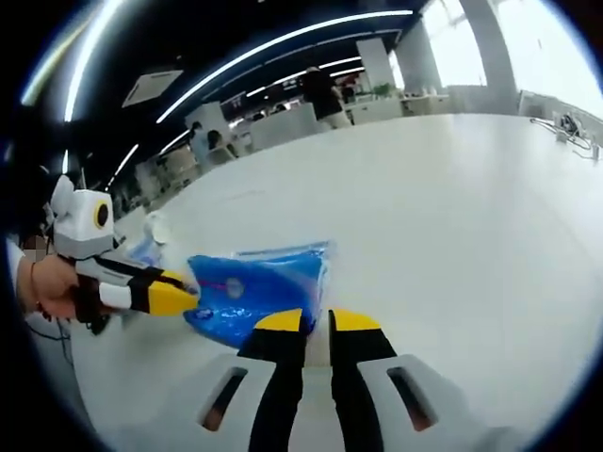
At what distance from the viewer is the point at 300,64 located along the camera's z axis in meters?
3.881

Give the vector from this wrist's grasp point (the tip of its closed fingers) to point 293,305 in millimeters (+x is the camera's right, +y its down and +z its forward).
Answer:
(-25, 6, 5)

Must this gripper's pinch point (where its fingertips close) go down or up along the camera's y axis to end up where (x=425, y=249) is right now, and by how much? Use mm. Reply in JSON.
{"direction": "up", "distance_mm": 31}

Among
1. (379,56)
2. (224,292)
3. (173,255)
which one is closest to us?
(224,292)

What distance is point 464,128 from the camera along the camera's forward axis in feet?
1.371

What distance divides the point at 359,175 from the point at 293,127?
0.945 metres

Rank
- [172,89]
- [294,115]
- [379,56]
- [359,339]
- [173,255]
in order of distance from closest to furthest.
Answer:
[359,339], [173,255], [294,115], [172,89], [379,56]

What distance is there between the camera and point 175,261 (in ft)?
0.880

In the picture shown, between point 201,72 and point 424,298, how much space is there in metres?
4.661

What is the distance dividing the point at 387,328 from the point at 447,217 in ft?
0.431

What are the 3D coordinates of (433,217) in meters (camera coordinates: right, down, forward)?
(0.124, -0.002, 0.177)

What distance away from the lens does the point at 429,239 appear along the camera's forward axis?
0.157m

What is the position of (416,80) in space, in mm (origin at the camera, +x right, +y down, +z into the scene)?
(2644, -3527, 3604)

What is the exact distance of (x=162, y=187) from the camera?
4197mm

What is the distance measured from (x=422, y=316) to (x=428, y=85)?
16.825 feet

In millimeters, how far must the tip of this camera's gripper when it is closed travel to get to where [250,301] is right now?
66

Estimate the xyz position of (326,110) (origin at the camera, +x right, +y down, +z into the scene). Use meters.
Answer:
(0.184, -1.405, 2.291)

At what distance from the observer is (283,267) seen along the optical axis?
0.142 m

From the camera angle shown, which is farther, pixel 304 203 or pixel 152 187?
pixel 152 187

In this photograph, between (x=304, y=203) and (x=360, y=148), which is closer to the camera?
(x=304, y=203)

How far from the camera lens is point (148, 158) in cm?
376.9

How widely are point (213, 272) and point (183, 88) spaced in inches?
190.92

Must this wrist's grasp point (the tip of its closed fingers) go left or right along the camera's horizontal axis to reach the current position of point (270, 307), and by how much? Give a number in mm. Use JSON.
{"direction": "left", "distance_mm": 43}

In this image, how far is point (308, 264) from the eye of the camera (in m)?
0.138

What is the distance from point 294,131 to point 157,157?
5.022 metres

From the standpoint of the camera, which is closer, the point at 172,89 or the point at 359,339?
the point at 359,339

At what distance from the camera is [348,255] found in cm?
17.6
